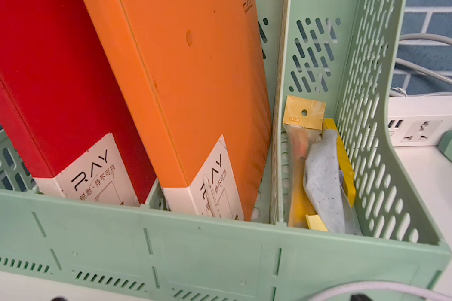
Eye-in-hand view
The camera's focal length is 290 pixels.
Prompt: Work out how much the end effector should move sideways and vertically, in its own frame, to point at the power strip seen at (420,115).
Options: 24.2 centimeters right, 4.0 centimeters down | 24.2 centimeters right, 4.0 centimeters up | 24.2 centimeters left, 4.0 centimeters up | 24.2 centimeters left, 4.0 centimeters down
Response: 24.2 centimeters right, 4.0 centimeters down

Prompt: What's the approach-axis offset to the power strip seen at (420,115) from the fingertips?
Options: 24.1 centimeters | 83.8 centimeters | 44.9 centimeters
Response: 24.1 centimeters

